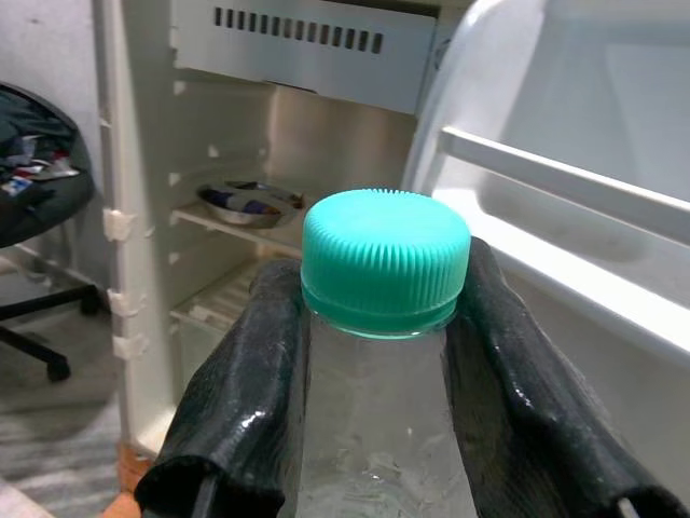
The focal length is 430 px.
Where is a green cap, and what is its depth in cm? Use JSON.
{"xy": [386, 253], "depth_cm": 6.5}
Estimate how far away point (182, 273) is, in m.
0.713
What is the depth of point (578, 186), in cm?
20.4
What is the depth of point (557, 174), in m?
0.210
